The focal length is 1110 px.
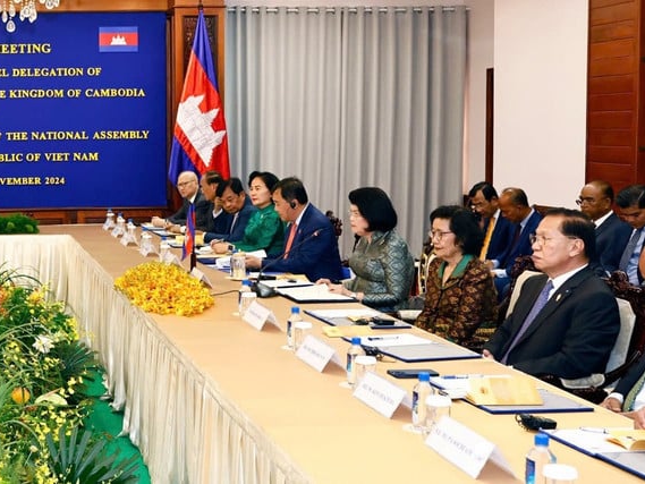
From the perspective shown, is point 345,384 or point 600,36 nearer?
point 345,384

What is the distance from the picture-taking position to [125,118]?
10048 mm

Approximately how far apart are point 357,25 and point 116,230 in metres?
3.53

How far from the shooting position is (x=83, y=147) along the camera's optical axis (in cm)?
1004

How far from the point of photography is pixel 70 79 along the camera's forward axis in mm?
9959

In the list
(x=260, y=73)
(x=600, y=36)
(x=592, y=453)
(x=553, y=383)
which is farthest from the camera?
(x=260, y=73)

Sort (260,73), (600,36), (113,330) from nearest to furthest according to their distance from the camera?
(113,330) < (600,36) < (260,73)

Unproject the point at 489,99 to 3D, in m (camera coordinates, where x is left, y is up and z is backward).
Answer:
(-1.51, 1.30, -10.16)

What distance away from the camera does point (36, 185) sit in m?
10.0

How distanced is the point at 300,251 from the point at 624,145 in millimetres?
2183

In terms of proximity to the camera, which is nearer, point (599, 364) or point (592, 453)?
point (592, 453)

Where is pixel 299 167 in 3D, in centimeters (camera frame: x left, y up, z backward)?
(21, 70, -1048)

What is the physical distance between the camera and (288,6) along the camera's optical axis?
33.9 feet

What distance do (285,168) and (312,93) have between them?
0.74 metres

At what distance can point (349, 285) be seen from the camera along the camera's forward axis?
545 cm

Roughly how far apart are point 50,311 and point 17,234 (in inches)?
129

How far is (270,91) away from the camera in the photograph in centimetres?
1036

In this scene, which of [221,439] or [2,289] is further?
[2,289]

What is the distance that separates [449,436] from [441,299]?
2.19 metres

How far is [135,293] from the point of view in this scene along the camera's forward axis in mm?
4496

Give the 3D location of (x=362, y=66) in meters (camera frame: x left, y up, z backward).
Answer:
(-0.37, 1.64, -10.40)

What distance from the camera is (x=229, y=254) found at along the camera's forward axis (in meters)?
6.67

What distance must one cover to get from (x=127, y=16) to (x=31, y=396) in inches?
270
